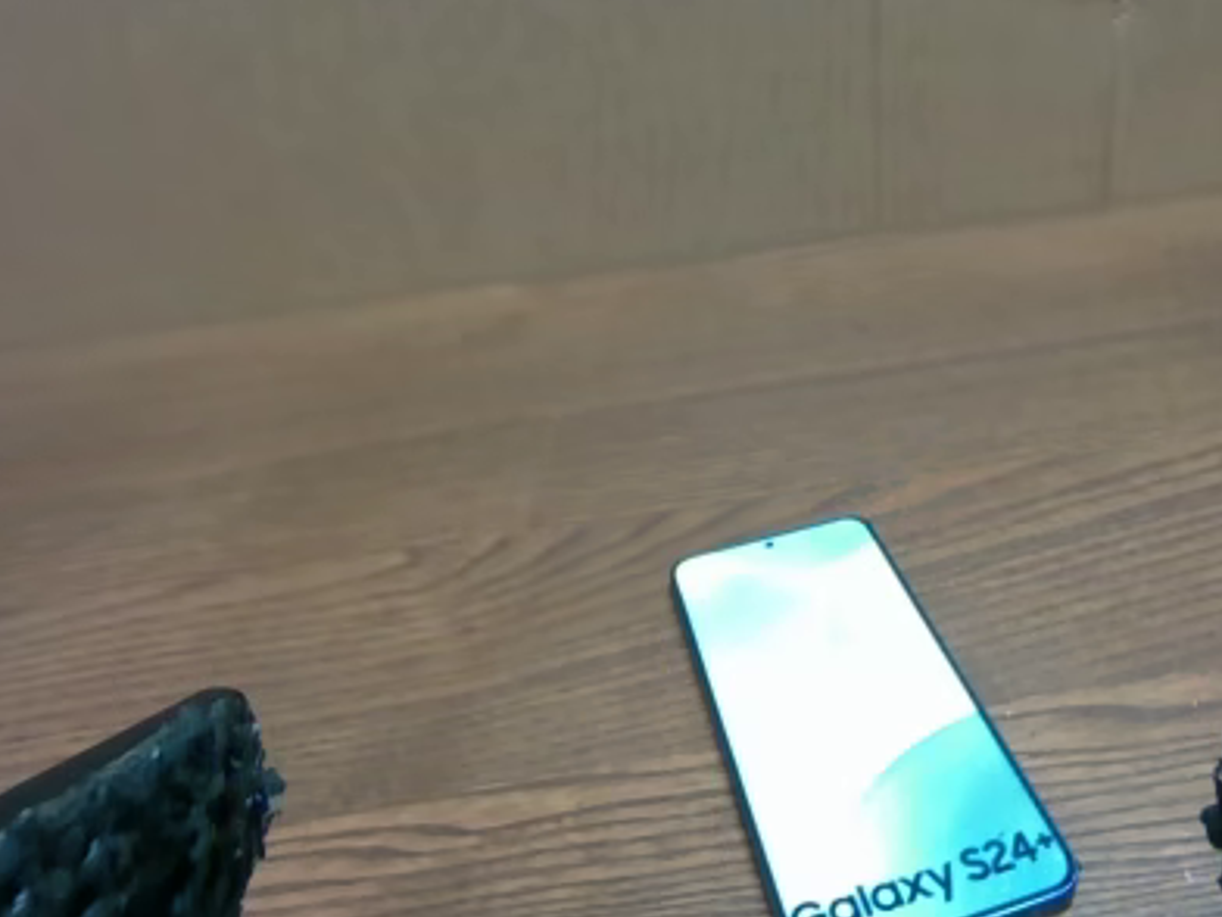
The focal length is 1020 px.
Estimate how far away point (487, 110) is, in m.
0.547
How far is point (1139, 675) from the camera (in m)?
0.310
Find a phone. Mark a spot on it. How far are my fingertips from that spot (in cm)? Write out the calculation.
Where the fingertips would meet: at (753, 748), depth ≈ 9.5 cm
Phone: at (908, 843), depth ≈ 25.8 cm
Forward = object depth - fingertip depth = 25.8 - 9.5 = 16.3 cm
Right of the fingertips ≈ 3.8 cm
Down from the fingertips ≈ 8.3 cm
Distance = sqrt(forward^2 + right^2 + down^2) = sqrt(16.3^2 + 3.8^2 + 8.3^2) = 18.7 cm
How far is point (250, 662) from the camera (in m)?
0.346
